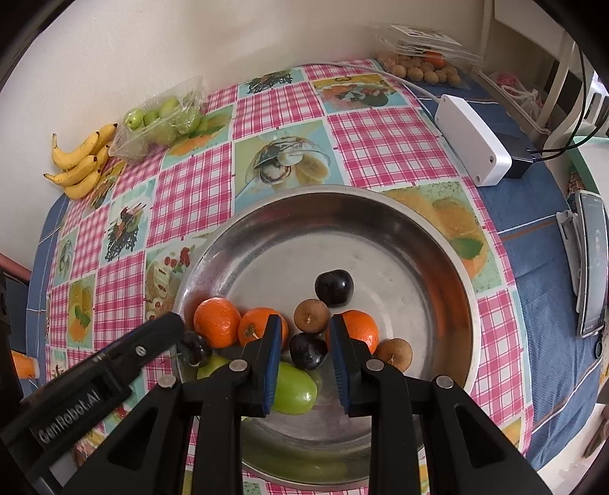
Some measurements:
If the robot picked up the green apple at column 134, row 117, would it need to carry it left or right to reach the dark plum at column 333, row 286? right
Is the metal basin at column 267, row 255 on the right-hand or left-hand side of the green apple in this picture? right
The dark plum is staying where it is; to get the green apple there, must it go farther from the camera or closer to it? closer
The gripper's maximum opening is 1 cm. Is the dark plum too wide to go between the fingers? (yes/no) yes
